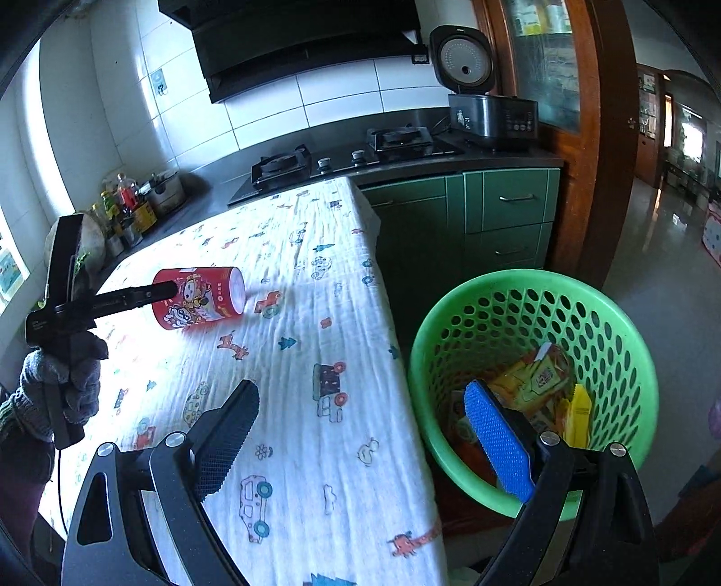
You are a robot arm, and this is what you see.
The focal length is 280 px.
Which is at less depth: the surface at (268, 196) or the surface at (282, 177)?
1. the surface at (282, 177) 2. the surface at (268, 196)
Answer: 2.
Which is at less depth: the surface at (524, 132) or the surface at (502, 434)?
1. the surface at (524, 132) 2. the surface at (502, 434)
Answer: 2.
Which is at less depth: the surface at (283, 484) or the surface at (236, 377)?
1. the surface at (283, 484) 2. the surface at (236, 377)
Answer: 1.
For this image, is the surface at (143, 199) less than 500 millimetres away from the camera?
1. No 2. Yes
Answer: 1.
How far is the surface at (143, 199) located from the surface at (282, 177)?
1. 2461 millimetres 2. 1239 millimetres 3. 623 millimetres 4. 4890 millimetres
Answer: 3.
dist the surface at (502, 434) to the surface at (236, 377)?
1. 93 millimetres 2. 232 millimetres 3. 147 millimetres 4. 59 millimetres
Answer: 2.
